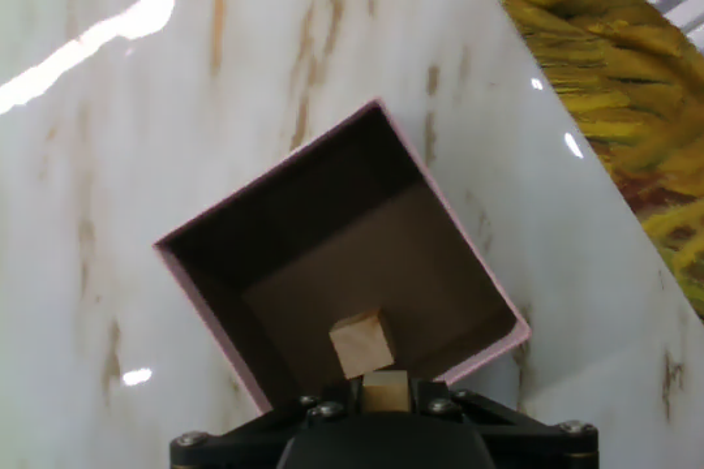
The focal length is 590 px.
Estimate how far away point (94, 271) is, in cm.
38.2
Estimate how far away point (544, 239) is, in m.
0.368
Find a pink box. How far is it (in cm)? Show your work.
Location: (334, 241)
Opposite edges: (231, 361), (454, 216)
Span in pixels = √((454 - 231)² + (361 - 216)²) = 266 px
True span ≈ 15.6 cm
Depth = focal length · true span / span in pixels = 590 · 15.6 / 266 = 34.6 cm
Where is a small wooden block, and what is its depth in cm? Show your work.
Location: (360, 338)
Opposite edges: (337, 352), (387, 335)
Span in pixels = √((387 - 337)² + (352 - 335)²) = 53 px
True span ≈ 3.1 cm
Depth = focal length · true span / span in pixels = 590 · 3.1 / 53 = 34.5 cm
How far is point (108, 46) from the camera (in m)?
0.374
